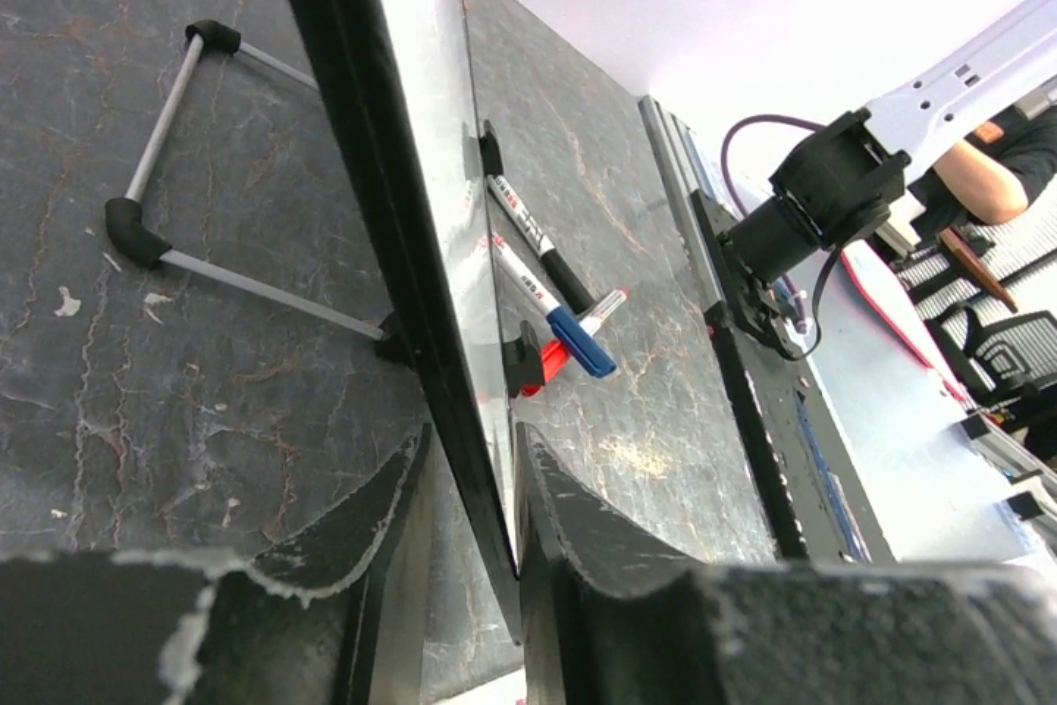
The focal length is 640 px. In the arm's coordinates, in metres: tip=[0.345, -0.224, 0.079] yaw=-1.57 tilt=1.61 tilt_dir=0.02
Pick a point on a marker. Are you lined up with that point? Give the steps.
Marker: at (590, 356)
Going straight down, the gripper lands at: (348, 550)
Offset right in the picture ≈ 0.105 m
Offset up in the picture ≈ 0.121 m
Picture right, in the arm's axes = (cos(yaw), sin(yaw)) = (cos(-1.57), sin(-1.57)) = (0.001, -1.000)
Picture up, in the arm's axes = (-sin(yaw), cos(yaw)) = (1.000, 0.001)
Move = offset right × picture right + offset up × picture up = 0.105 × (0.001, -1.000) + 0.121 × (1.000, 0.001) = (0.121, -0.105) m
Target = tip + move = (0.345, -0.224) + (0.121, -0.105) = (0.466, -0.329) m
Distance to move = √(0.121² + (-0.105)²) = 0.160 m
Lined up (within 0.02 m)? 0.160 ≥ 0.02, so no
